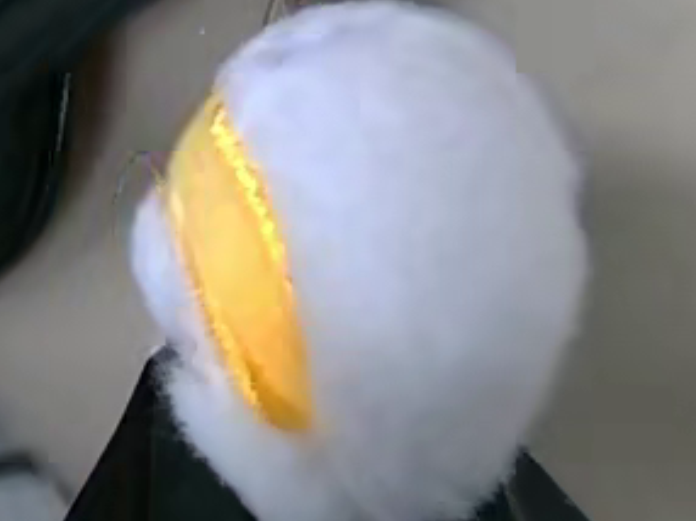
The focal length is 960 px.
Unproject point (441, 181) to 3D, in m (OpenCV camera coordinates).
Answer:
(0.006, -0.005, 0.065)

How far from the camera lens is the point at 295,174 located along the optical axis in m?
0.064

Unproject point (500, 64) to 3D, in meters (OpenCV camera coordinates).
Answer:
(0.011, -0.015, 0.076)

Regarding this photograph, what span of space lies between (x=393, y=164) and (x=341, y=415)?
0.017 meters

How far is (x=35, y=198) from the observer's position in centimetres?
15.1

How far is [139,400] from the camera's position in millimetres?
70

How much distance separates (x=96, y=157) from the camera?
0.150m

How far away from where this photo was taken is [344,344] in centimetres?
6.1

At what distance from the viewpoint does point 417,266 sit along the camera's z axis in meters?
0.062

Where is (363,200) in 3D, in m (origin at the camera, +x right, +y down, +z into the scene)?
(0.001, -0.004, 0.062)

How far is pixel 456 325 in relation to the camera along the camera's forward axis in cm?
6.2

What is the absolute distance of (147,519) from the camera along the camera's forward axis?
0.062m

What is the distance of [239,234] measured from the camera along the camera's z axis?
0.213 ft

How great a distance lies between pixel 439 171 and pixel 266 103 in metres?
0.013

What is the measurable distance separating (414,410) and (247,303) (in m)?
0.013

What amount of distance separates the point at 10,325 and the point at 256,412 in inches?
3.89
